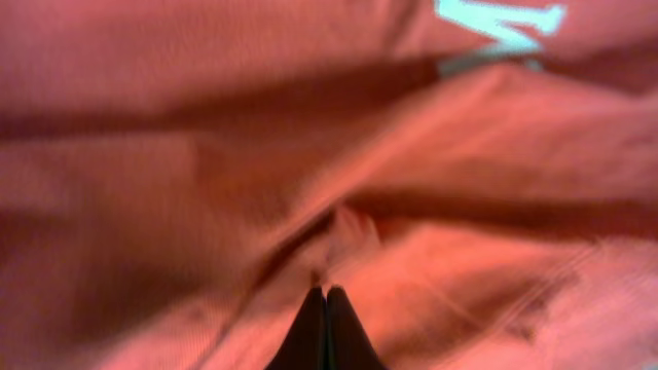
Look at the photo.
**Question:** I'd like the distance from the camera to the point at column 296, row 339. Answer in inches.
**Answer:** 2.5

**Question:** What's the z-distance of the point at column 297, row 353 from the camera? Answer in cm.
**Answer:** 6.0

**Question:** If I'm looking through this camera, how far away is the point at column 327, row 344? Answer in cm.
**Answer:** 6.7

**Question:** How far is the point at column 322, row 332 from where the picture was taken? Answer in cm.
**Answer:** 6.8

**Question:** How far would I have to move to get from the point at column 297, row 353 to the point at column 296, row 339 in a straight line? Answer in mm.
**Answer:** 4

